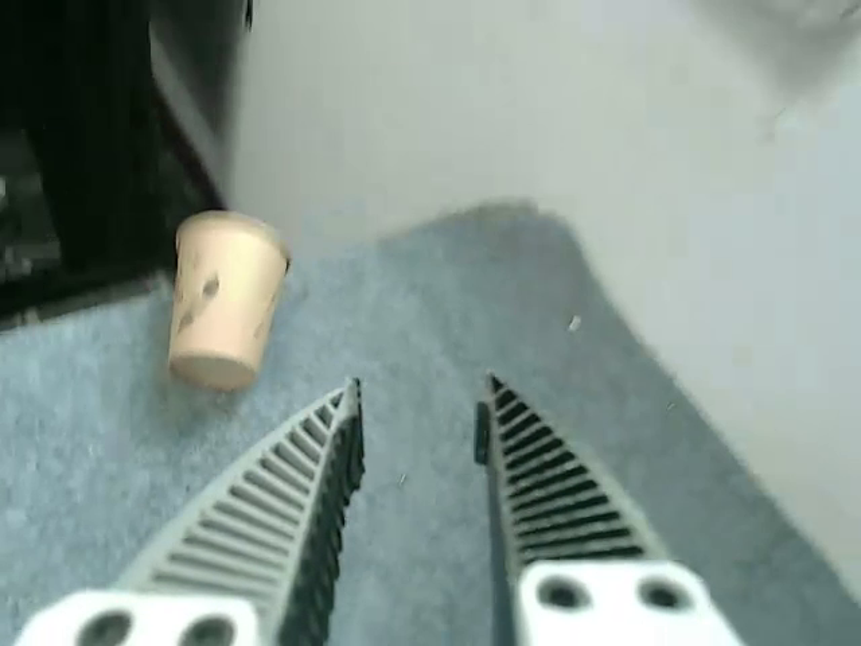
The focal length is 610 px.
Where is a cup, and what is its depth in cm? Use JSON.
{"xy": [221, 302], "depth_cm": 35.2}
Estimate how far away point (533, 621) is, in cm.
7.3
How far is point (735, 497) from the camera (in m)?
0.460
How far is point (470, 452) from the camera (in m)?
0.402
